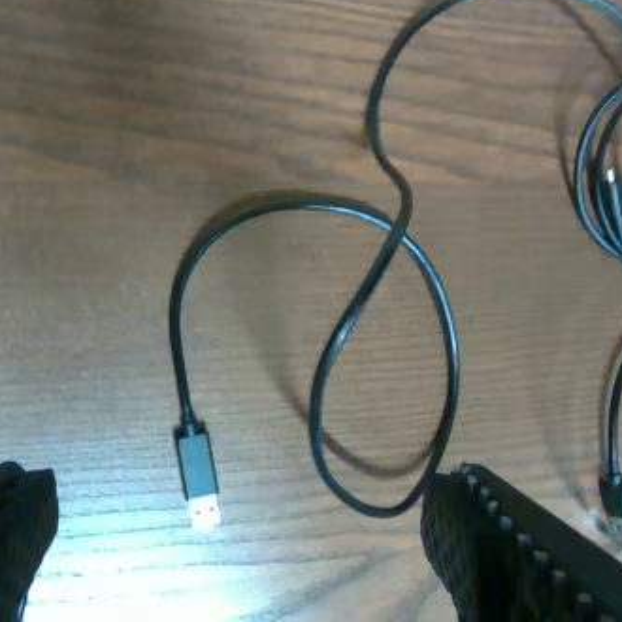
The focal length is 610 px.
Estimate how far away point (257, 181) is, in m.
0.285
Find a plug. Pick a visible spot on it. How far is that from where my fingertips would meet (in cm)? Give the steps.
Where the fingertips would meet: at (238, 500), depth ~ 9.5 cm
Plug: at (198, 479), depth ~ 26.3 cm
Ahead = object depth - fingertip depth = 26.3 - 9.5 = 16.8 cm
Right of the fingertips ~ -1.9 cm
Down from the fingertips ~ 5.0 cm
Distance = sqrt(ahead**2 + right**2 + down**2) = sqrt(16.8**2 + (-1.9)**2 + 5.0**2) = 17.6 cm
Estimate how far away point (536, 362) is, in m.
0.324
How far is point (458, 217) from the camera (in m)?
0.317
